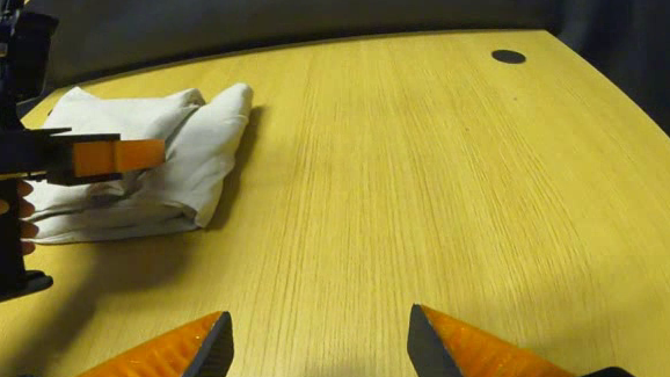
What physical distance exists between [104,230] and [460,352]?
1.154ft

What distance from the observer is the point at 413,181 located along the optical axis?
1.113 ft

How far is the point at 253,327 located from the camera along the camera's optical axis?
0.809 feet

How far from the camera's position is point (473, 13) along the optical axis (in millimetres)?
578

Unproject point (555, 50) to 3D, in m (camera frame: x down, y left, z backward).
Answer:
(-0.257, -0.383, -0.511)

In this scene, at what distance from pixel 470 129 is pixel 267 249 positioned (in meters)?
0.26

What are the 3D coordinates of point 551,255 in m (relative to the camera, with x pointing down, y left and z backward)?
(0.062, -0.168, -0.250)

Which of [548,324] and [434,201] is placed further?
[434,201]

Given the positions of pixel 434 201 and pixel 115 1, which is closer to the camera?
pixel 434 201

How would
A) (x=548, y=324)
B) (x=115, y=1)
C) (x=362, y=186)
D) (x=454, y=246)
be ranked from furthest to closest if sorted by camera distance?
(x=115, y=1)
(x=362, y=186)
(x=454, y=246)
(x=548, y=324)

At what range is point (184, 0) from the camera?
56.5 centimetres

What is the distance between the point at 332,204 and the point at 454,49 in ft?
1.33

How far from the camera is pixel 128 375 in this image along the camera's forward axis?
3.52 inches

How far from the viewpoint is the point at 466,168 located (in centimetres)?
34.1

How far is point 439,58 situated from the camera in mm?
531

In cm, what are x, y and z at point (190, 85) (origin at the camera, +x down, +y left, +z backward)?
(-20.4, 25.4, -59.3)

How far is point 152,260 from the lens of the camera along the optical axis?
1.007 ft

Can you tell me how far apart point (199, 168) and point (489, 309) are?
0.28 meters

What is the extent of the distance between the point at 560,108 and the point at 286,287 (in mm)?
389

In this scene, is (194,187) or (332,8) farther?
(332,8)

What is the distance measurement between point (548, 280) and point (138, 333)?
0.32 metres

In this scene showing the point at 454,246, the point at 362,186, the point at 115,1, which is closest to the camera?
the point at 454,246

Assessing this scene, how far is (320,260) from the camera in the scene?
0.945ft
